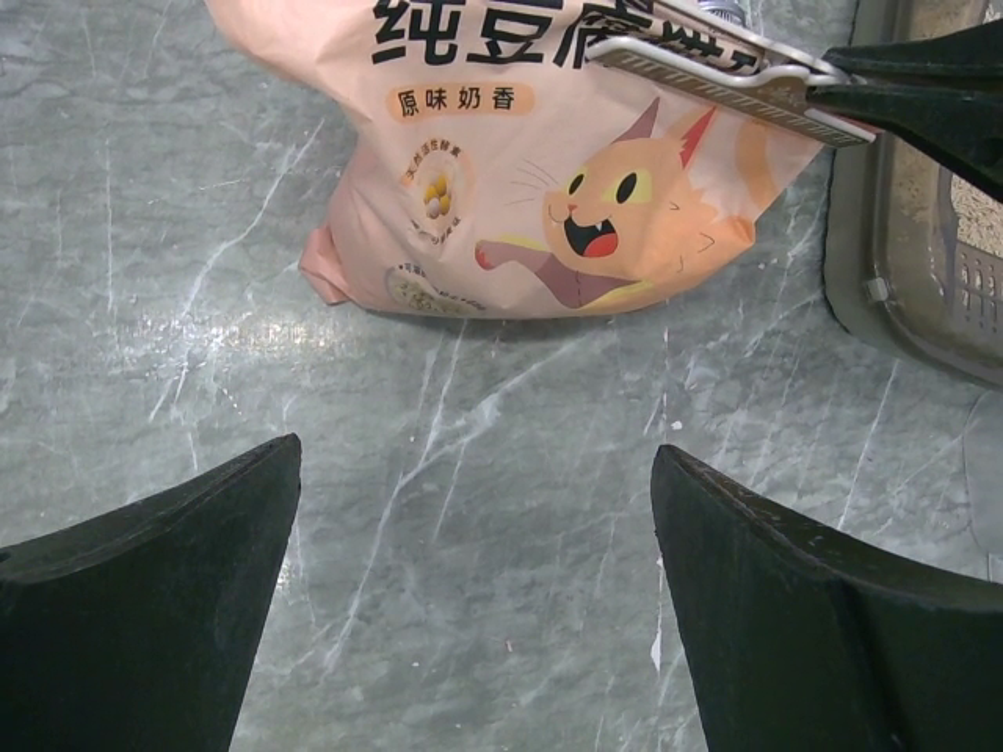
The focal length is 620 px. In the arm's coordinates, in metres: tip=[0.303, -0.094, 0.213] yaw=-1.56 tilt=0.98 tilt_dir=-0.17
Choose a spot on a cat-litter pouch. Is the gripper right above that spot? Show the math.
Cat-litter pouch: pixel (527, 180)
Where the gripper would land: (395, 437)
Offset right in the picture ≈ 0.035 m
Offset up in the picture ≈ 0.101 m
Picture right, in the arm's axes = (cos(yaw), sin(yaw)) = (cos(-1.56), sin(-1.56)) = (0.011, -1.000)
Picture up, in the arm's axes = (-sin(yaw), cos(yaw)) = (1.000, 0.011)
Move = offset right × picture right + offset up × picture up = 0.035 × (0.011, -1.000) + 0.101 × (1.000, 0.011) = (0.101, -0.034) m
New position = tip + move = (0.303, -0.094) + (0.101, -0.034) = (0.404, -0.128) m
Distance to move = √(0.101² + (-0.034)²) = 0.107 m
Lined up (within 0.02 m)? 0.107 ≥ 0.02, so no
